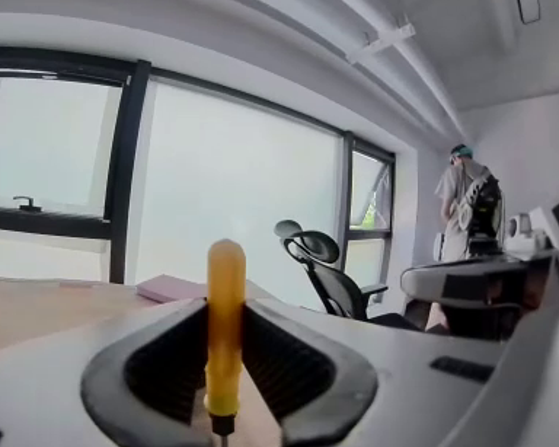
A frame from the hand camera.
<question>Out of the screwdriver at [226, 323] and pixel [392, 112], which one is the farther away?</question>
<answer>Pixel [392, 112] is deeper.</answer>
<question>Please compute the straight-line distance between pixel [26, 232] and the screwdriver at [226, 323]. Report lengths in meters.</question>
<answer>Somewhere around 1.209 meters.</answer>
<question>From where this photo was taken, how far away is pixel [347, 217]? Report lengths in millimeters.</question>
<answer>1917 millimeters from the camera.</answer>
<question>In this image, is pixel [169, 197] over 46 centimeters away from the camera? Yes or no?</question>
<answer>yes</answer>
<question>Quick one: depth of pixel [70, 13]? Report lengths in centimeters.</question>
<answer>Roughly 36.6 centimeters.</answer>
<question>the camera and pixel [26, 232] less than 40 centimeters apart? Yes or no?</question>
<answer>no</answer>
